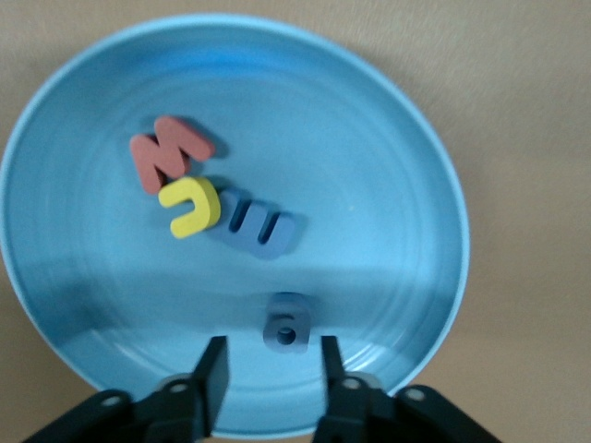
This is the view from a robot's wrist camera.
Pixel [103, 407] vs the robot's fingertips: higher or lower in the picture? In the picture, pixel [103, 407] appears lower than the robot's fingertips.
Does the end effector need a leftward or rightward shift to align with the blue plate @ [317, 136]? Easy: right.
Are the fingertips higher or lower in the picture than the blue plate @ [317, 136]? In the picture, the fingertips appear lower than the blue plate @ [317, 136].
